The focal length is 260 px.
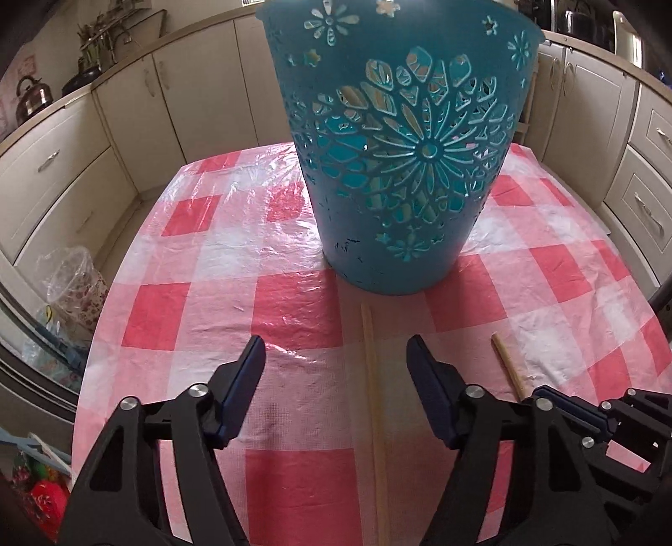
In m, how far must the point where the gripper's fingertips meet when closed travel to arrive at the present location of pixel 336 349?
0.012

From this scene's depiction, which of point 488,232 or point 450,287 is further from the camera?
point 488,232

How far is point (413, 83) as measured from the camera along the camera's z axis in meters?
0.060

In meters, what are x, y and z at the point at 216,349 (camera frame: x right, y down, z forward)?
(-0.071, 0.047, 0.141)

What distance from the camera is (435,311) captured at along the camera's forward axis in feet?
0.492

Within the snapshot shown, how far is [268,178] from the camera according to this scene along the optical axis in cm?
25.5

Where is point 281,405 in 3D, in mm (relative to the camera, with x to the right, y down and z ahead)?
(-27, 69, 120)

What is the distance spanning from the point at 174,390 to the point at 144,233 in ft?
0.556

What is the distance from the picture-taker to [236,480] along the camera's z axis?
92 millimetres

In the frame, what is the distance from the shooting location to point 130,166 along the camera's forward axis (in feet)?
3.016

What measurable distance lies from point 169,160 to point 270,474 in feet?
4.269

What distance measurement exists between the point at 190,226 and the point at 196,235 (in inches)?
0.75

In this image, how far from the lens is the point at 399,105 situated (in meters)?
0.068

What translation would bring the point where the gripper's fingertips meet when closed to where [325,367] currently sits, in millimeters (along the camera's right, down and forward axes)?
(-4, 16, 2)

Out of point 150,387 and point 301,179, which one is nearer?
point 150,387

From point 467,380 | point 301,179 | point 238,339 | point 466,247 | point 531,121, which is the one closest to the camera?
point 467,380

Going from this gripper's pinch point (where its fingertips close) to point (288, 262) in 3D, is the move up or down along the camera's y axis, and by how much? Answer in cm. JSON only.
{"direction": "up", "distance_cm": 4.2}

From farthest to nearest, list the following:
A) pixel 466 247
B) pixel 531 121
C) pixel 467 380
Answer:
1. pixel 531 121
2. pixel 466 247
3. pixel 467 380

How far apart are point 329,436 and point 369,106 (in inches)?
5.52

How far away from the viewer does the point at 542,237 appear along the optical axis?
182mm

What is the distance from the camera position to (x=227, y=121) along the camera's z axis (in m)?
0.878

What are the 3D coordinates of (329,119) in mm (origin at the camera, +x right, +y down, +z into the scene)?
(-2, -56, 83)

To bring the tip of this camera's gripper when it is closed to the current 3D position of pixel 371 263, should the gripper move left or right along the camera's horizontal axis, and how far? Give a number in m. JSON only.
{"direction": "right", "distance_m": 0.021}

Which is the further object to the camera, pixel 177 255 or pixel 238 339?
pixel 177 255

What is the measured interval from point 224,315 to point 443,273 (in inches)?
5.67

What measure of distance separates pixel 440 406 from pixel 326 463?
0.218ft

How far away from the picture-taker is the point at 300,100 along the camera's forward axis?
0.085 metres
